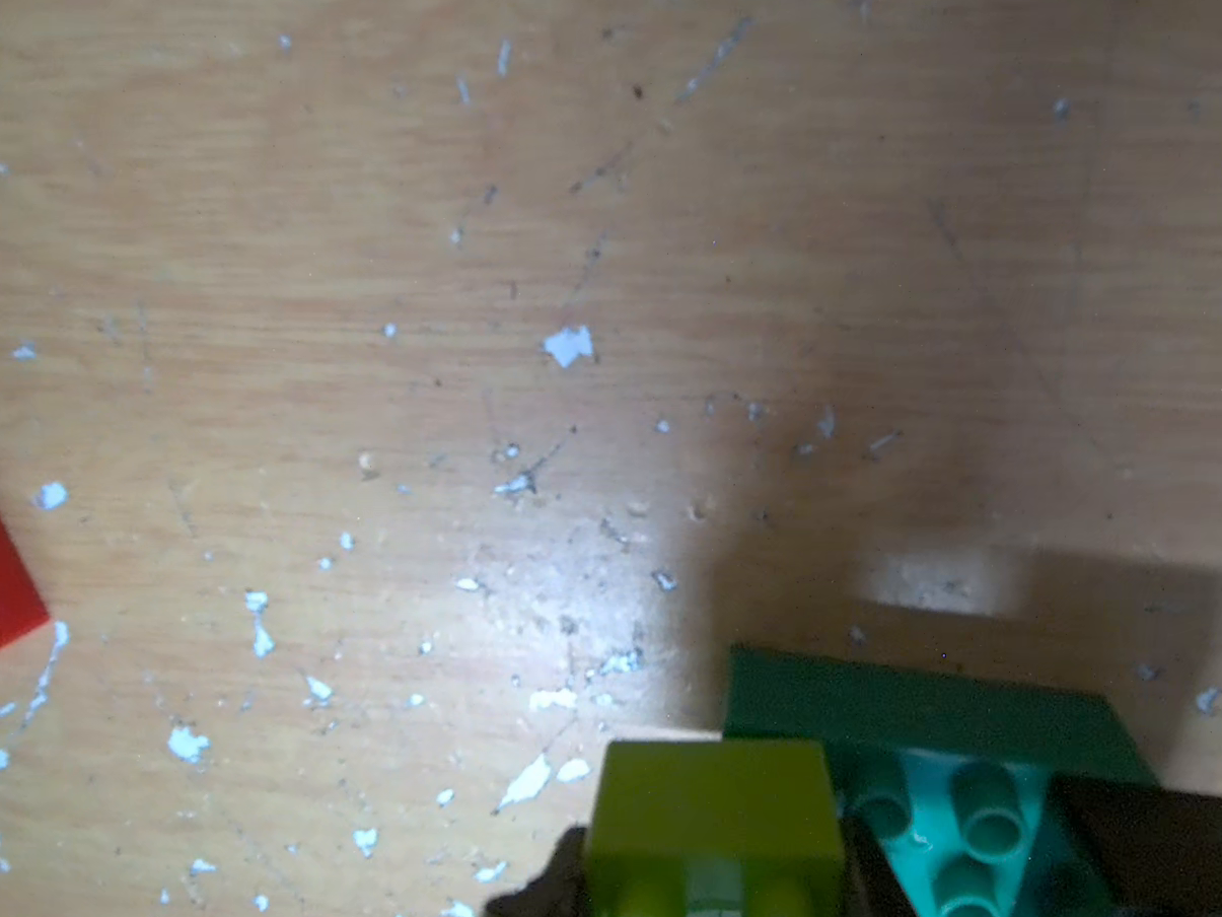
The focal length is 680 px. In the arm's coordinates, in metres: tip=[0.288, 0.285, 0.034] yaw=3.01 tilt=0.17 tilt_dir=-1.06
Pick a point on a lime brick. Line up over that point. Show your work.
Lime brick: pixel (715, 807)
Where the gripper would land: (697, 861)
Gap right in the image: about 0.003 m
Gap up in the image: about 0.016 m
Image right, in the arm's axes = (cos(yaw), sin(yaw)) = (cos(3.01), sin(3.01)) = (-0.991, 0.131)
Image up, in the arm's axes = (-sin(yaw), cos(yaw)) = (-0.131, -0.991)
Move = gap right * image right + gap up * image up = 0.003 * (-0.991, 0.131) + 0.016 * (-0.131, -0.991) = (-0.005, -0.015) m
New position = tip + move = (0.288, 0.285) + (-0.005, -0.015) = (0.283, 0.270) m
Distance to move = sqrt((-0.005)^2 + (-0.015)^2) = 0.016 m
Already lined up (within 0.02 m)? 0.016 < 0.02, so yes
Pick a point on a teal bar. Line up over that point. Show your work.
Teal bar: pixel (921, 712)
Where the gripper would land: (697, 861)
Gap right in the image: about 0.033 m
Gap up in the image: about 0.013 m
Image right, in the arm's axes = (cos(yaw), sin(yaw)) = (cos(3.01), sin(3.01)) = (-0.991, 0.131)
Image up, in the arm's axes = (-sin(yaw), cos(yaw)) = (-0.131, -0.991)
Move = gap right * image right + gap up * image up = 0.033 * (-0.991, 0.131) + 0.013 * (-0.131, -0.991) = (-0.034, -0.009) m
New position = tip + move = (0.288, 0.285) + (-0.034, -0.009) = (0.254, 0.276) m
Distance to move = sqrt((-0.034)^2 + (-0.009)^2) = 0.035 m
Already lined up (within 0.02 m)? 0.035 >= 0.02, so no
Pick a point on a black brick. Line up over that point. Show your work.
Black brick: pixel (1215, 903)
Where the gripper would land: (697, 861)
Gap right in the image: about 0.059 m
Gap up in the image: about 0.013 m, after correcting for the viewing angle (in raw pixels, the point is below the landing spot)
Image right, in the arm's axes = (cos(yaw), sin(yaw)) = (cos(3.01), sin(3.01)) = (-0.991, 0.131)
Image up, in the arm's axes = (-sin(yaw), cos(yaw)) = (-0.131, -0.991)
Move = gap right * image right + gap up * image up = 0.059 * (-0.991, 0.131) + 0.013 * (-0.131, -0.991) = (-0.060, -0.005) m
New position = tip + move = (0.288, 0.285) + (-0.060, -0.005) = (0.228, 0.280) m
Distance to move = sqrt((-0.060)^2 + (-0.005)^2) = 0.060 m
Already lined up (within 0.02 m)? 0.060 >= 0.02, so no
